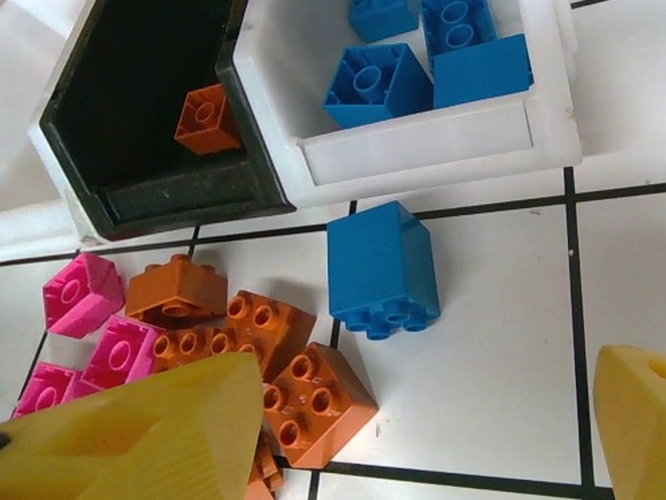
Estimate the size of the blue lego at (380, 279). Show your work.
Physical size ≈ 4.9 cm
Endpoints: (370, 209), (388, 335)
Apparent size = √((388 - 370)² + (335 - 209)²) = 127 px
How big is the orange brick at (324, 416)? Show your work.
Physical size ≈ 3.5 cm
Endpoints: (281, 375), (348, 440)
Apparent size = √((348 - 281)² + (440 - 375)²) = 93 px
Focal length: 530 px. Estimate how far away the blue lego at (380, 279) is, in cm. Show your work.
Distance = focal length · physical size / apparent size = 530 · 4.9 / 127 = 20.4 cm
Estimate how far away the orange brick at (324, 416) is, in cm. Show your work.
Distance = focal length · physical size / apparent size = 530 · 3.5 / 93 = 19.9 cm
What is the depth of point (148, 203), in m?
0.26
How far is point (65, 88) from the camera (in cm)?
25.9
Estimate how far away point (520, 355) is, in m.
0.19
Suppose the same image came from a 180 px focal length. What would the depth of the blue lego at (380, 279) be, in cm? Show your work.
Distance = focal length · physical size / apparent size = 180 · 4.9 / 127 = 6.9 cm
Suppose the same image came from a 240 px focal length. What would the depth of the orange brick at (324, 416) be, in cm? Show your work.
Distance = focal length · physical size / apparent size = 240 · 3.5 / 93 = 9.0 cm
